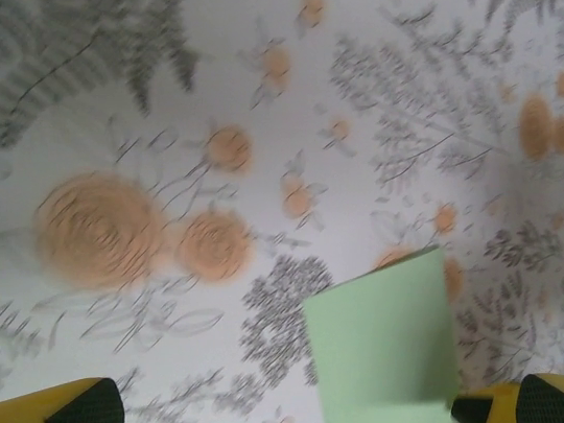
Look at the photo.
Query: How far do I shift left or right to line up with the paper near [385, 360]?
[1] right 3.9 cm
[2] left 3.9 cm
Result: [1]
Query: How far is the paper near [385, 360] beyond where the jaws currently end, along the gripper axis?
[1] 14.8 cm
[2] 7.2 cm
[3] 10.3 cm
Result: [3]
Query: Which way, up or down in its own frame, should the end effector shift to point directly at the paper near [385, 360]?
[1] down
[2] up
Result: [1]
